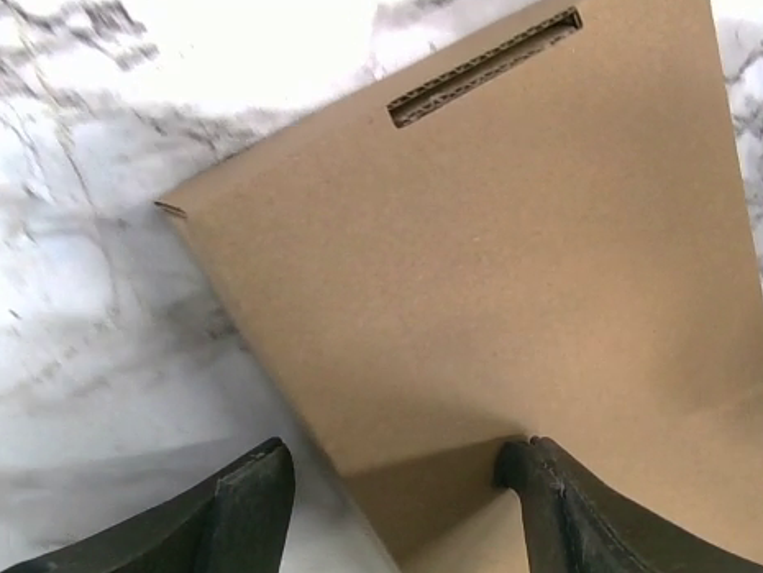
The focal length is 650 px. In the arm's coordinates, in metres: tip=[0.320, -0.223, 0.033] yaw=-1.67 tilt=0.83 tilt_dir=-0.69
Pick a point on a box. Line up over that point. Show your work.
Box: pixel (493, 248)
Going straight down, the gripper lands at: (404, 451)
Gap right in the picture ≈ 0.011 m
Gap up in the picture ≈ 0.046 m
Picture right, in the arm's axes = (cos(yaw), sin(yaw)) = (cos(-1.67), sin(-1.67)) = (-0.099, -0.995)
Picture up, in the arm's axes = (-sin(yaw), cos(yaw)) = (0.995, -0.099)
Move = gap right × picture right + gap up × picture up = 0.011 × (-0.099, -0.995) + 0.046 × (0.995, -0.099) = (0.045, -0.015) m
Goal = tip + move = (0.320, -0.223) + (0.045, -0.015) = (0.365, -0.238) m
Length of the move = √(0.045² + (-0.015)²) = 0.047 m
Lined up to begin with (within 0.02 m)? 0.047 ≥ 0.02, so no
